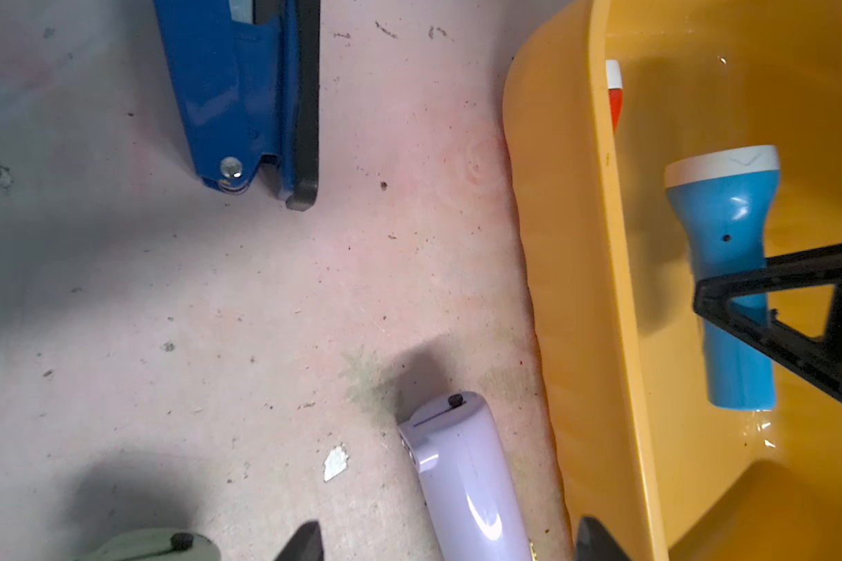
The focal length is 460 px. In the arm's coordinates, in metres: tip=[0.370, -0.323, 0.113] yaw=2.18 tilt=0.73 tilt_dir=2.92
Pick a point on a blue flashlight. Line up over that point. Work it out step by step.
Blue flashlight: at (718, 187)
Going straight down, the gripper lands at: (308, 407)
Offset right in the picture ~ 0.171 m
Offset up in the picture ~ 0.083 m
Picture right, in the arm's axes = (cos(yaw), sin(yaw)) = (cos(2.18), sin(2.18)) = (-0.572, 0.820)
Picture up, in the arm's axes = (-sin(yaw), cos(yaw)) = (-0.820, -0.572)
Move = offset right * picture right + offset up * picture up = 0.171 * (-0.572, 0.820) + 0.083 * (-0.820, -0.572) = (-0.166, 0.093) m
New position = tip + move = (0.370, -0.323) + (-0.166, 0.093) = (0.204, -0.230) m
Distance to move = sqrt((-0.166)**2 + 0.093**2) = 0.190 m
Already lined up (within 0.02 m)? 0.190 >= 0.02, so no
